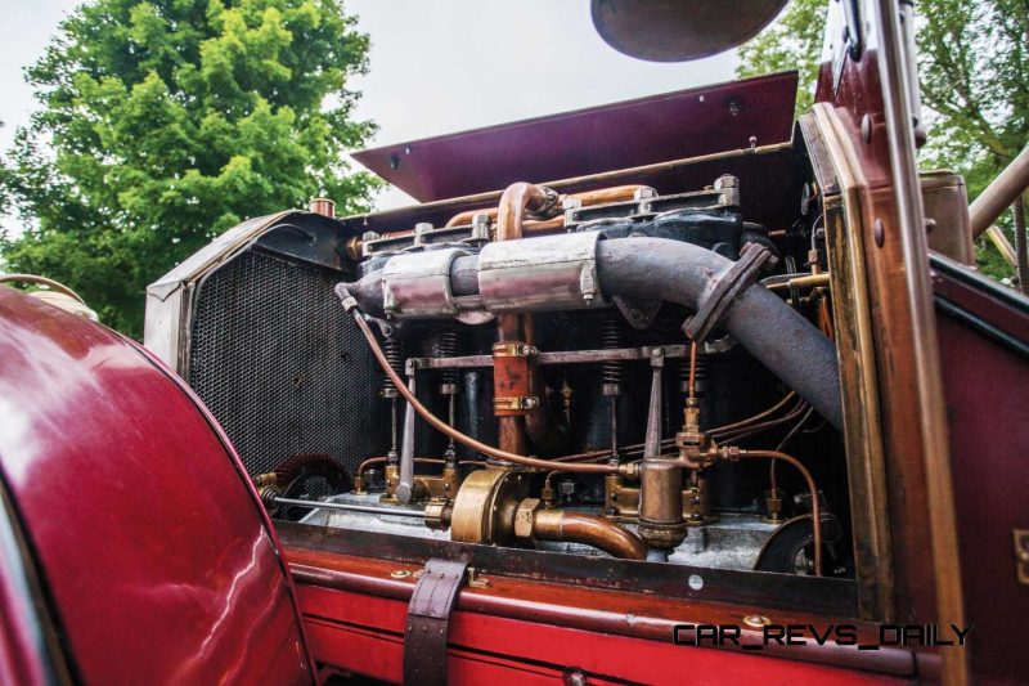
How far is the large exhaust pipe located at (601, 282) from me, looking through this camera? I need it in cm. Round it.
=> Approximately 82 centimetres
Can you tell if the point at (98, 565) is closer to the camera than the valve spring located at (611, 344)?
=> Yes
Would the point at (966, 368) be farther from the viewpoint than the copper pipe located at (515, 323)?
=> No
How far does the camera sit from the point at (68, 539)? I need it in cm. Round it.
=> Approximately 49 centimetres
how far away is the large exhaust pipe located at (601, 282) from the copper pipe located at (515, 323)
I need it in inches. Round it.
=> Approximately 6 inches
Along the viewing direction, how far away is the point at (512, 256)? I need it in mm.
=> Approximately 844 millimetres
